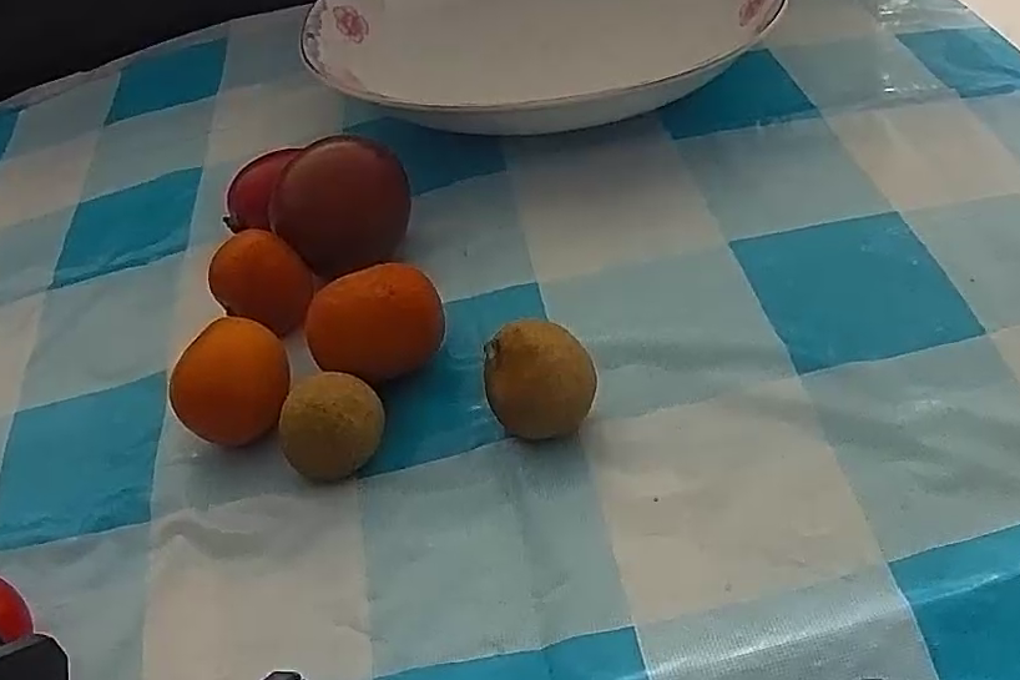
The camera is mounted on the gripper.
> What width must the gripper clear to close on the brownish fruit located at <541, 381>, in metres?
About 0.025 meters.
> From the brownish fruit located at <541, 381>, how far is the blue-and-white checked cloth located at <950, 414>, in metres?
My estimate is 0.094 meters.
